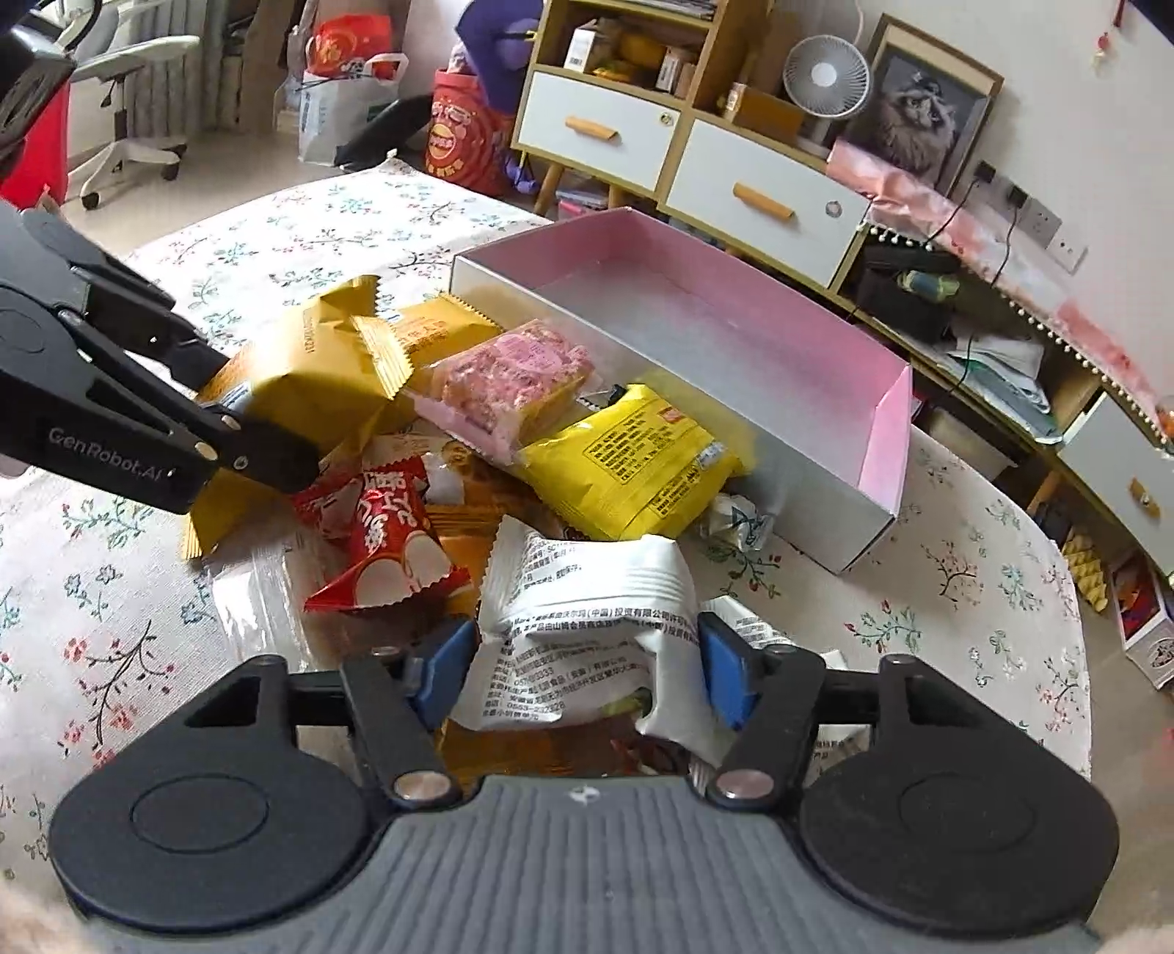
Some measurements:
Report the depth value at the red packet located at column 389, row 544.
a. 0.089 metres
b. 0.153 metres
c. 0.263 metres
b

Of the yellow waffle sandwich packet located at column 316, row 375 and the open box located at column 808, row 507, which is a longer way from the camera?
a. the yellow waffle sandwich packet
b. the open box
b

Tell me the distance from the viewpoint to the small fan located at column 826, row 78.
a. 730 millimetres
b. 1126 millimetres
a

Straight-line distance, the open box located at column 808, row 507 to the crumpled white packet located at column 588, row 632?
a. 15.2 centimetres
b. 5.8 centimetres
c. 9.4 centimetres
a

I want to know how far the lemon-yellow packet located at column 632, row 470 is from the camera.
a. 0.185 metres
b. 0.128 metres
a

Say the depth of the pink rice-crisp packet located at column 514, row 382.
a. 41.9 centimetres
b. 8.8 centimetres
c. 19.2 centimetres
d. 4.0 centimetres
c

